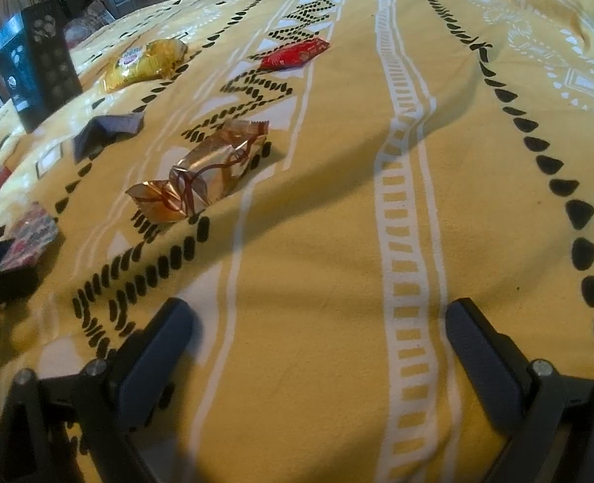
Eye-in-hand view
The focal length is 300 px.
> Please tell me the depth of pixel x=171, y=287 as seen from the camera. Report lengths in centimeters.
About 11.7 centimeters.
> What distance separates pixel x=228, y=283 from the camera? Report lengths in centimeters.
About 11.4 centimeters.
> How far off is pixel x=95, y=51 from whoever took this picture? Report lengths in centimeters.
About 54.2 centimeters.
